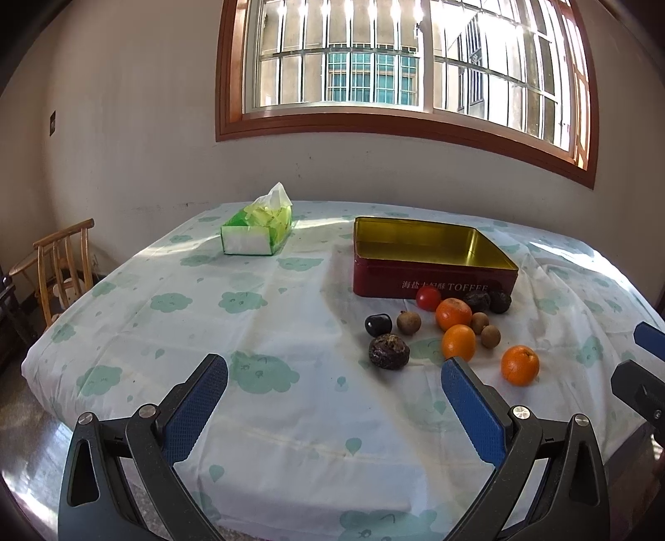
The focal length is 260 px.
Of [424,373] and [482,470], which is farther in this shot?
[424,373]

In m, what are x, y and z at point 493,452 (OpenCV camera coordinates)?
(0.051, 0.054, 0.056)

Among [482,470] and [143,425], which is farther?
[482,470]

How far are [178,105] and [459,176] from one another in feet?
3.689

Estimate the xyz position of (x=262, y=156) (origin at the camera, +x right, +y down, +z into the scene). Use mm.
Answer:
(-254, -442, 804)

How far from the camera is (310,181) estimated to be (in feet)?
2.712

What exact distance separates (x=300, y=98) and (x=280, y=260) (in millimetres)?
870

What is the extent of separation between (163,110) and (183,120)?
14.9 cm

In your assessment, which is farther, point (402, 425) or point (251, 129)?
point (251, 129)

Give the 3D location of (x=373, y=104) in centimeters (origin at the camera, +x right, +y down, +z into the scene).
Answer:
(14.3, -63.7, 75.5)

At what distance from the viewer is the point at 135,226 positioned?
1.036 m

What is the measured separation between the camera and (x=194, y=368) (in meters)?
0.206

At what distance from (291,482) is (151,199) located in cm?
128.6

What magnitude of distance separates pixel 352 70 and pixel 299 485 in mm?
1179

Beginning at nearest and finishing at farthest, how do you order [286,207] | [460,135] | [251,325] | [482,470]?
[482,470] < [251,325] < [286,207] < [460,135]

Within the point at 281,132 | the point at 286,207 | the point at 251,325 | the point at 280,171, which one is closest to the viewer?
the point at 251,325

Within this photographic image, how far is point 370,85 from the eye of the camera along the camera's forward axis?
79.3 cm

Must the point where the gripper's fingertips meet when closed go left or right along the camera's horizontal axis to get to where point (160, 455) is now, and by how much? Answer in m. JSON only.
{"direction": "left", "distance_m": 0.045}

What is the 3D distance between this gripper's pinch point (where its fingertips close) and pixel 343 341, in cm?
11.3

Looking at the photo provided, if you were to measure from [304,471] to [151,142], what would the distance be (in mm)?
1289

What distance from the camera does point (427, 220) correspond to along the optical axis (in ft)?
2.028

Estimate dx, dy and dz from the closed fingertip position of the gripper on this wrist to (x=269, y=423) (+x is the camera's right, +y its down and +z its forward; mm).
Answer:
(-48, 72, 36)

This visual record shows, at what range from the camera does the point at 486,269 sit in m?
0.285

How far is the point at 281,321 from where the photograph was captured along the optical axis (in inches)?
10.74

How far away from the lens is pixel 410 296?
310 millimetres

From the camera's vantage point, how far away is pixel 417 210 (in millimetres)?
687

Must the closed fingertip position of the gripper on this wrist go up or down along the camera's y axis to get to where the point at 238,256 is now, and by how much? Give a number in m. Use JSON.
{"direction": "up", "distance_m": 0.078}
